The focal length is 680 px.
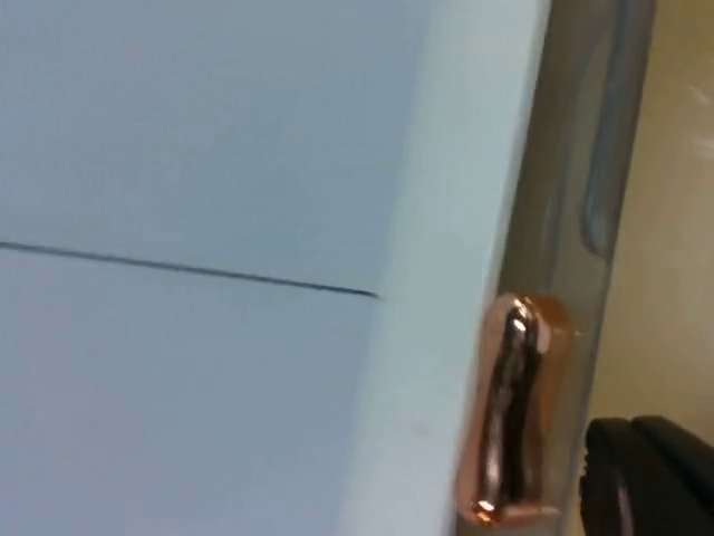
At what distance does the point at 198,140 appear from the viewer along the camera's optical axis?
369mm

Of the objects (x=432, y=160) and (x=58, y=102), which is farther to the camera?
(x=432, y=160)

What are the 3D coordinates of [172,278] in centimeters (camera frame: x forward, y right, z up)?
(37.8, -10.4, 0.1)

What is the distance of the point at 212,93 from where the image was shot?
36.8cm

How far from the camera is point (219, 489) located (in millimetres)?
420

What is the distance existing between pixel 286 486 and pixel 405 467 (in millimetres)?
95

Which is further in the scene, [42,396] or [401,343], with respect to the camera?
[401,343]

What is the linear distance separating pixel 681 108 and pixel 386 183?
0.571 ft

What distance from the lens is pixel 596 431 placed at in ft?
0.452

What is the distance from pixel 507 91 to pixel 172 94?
225 mm

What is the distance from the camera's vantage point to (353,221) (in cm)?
42.7

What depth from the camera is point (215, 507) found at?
42.1cm

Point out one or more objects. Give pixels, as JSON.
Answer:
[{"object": "metal fitting", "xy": [511, 413]}]

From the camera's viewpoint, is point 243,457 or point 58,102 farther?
point 243,457

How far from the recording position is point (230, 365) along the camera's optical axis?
0.405m

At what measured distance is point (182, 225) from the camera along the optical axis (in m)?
0.374

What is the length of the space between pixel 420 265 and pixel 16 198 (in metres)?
0.244

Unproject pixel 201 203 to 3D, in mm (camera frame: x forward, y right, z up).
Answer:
(377, -88, 42)
